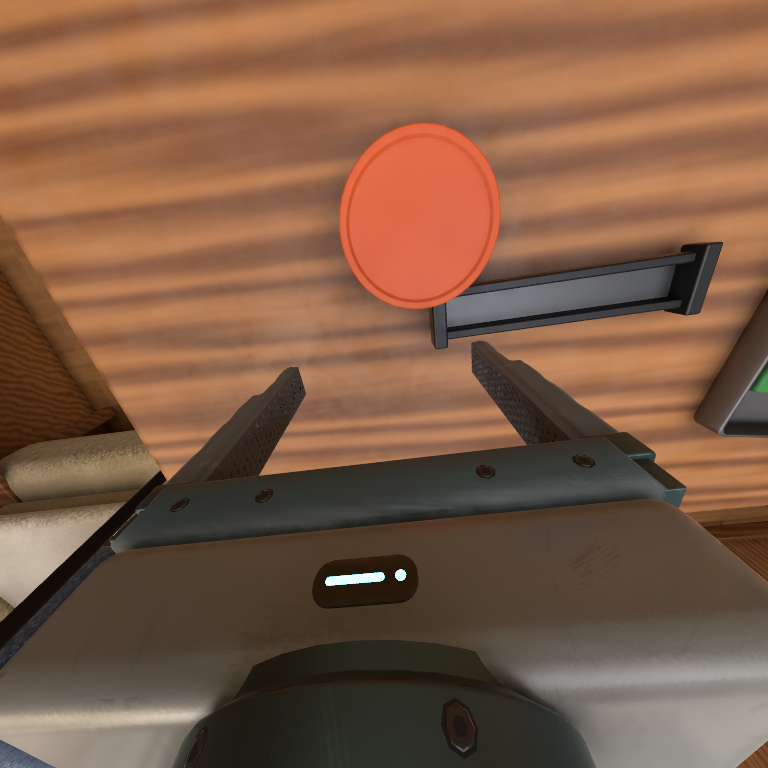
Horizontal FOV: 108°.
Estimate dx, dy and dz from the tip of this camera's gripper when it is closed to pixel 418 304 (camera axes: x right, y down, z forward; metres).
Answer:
(0.025, -0.048, -0.002)

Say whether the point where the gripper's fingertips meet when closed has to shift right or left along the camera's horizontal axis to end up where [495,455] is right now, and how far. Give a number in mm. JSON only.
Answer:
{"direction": "right", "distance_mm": 29}

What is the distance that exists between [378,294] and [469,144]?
0.339 ft

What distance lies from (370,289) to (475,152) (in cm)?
10.3

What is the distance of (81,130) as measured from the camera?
20.6 cm

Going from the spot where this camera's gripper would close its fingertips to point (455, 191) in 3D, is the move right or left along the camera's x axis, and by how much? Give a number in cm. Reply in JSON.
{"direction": "right", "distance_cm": 4.5}

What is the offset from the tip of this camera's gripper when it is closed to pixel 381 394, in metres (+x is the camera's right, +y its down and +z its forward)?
(-0.004, 0.023, 0.091)

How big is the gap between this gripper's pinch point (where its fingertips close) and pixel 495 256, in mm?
144

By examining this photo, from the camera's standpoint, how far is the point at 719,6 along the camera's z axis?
0.586 feet

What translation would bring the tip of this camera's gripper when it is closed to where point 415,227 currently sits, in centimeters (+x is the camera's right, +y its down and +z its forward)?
(2.0, -9.5, -2.2)

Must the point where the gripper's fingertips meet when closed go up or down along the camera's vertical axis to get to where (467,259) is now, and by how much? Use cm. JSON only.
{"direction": "up", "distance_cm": 7.7}

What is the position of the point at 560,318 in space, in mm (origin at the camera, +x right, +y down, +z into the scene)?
(153, -57, 238)

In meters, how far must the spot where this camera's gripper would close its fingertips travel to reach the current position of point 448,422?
0.140

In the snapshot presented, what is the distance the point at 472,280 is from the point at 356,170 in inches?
4.08

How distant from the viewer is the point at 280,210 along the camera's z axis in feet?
0.746

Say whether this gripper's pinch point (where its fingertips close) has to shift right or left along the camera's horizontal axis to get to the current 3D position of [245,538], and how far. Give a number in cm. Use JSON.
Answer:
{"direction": "left", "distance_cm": 3.3}

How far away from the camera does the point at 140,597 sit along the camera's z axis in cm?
5.3

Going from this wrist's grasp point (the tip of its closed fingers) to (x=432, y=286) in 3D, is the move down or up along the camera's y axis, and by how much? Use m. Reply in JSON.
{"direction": "up", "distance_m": 0.061}

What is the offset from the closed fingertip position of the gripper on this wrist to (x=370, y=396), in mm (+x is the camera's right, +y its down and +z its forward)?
(-16, 25, 92)

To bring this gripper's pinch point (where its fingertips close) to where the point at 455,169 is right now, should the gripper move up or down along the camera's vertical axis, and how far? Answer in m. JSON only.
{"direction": "up", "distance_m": 0.124}
